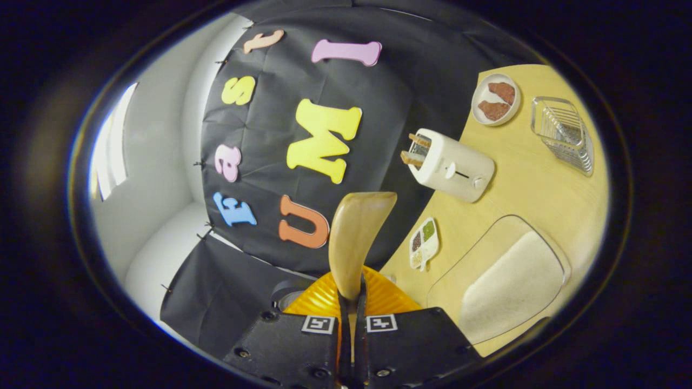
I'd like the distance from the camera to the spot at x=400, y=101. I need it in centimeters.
56.1 centimeters.
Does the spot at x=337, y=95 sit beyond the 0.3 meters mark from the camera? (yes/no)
Yes.
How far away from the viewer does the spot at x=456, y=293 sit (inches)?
11.3 inches.
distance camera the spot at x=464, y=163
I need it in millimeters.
302 millimeters.
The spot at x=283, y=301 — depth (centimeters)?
35.4 centimeters.
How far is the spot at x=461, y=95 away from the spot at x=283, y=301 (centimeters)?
101.6 centimeters.
